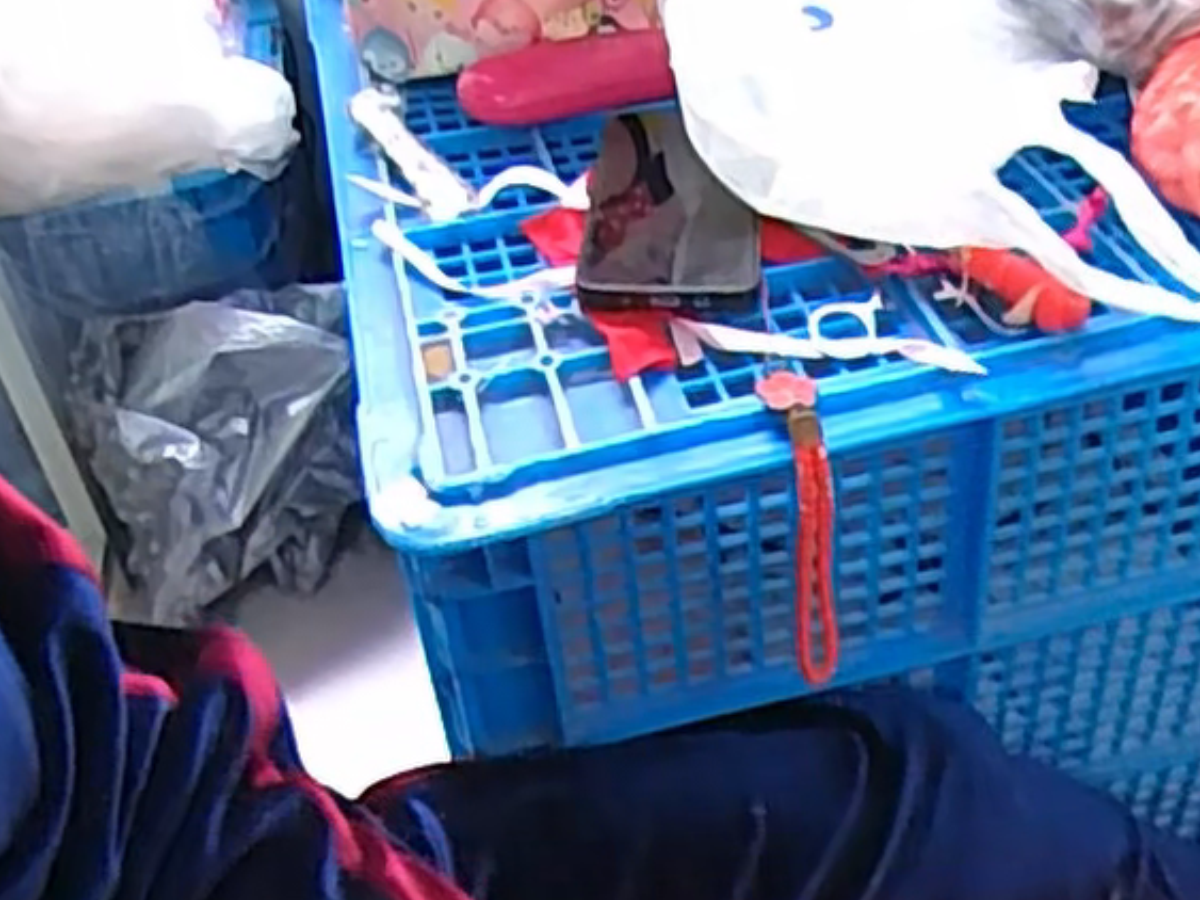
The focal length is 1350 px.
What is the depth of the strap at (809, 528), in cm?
55.0
